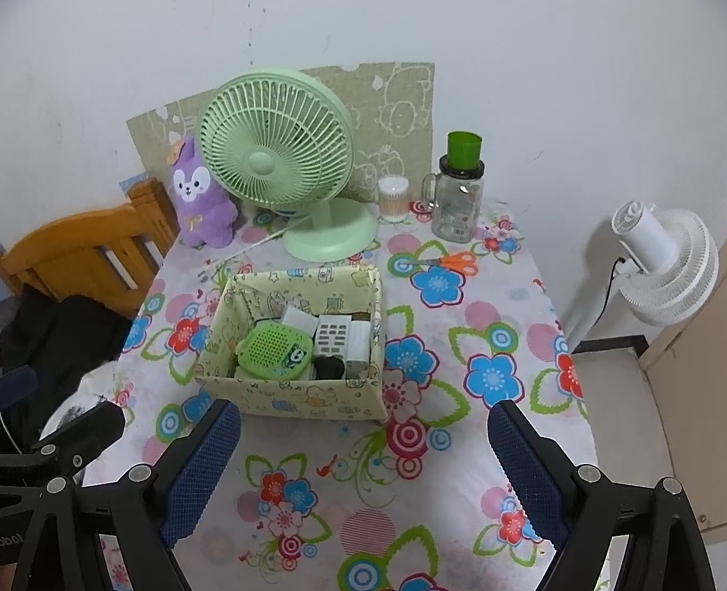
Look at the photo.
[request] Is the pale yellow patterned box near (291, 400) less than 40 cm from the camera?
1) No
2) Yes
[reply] 2
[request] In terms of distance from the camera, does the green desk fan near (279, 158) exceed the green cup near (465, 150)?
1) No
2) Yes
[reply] 1
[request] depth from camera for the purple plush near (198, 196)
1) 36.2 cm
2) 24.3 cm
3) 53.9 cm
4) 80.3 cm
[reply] 3
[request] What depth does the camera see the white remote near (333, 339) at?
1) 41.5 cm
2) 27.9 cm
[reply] 1
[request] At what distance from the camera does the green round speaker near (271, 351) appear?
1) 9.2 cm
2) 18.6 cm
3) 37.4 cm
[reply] 3
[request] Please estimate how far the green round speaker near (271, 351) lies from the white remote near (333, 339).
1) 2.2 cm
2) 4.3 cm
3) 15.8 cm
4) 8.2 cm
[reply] 4
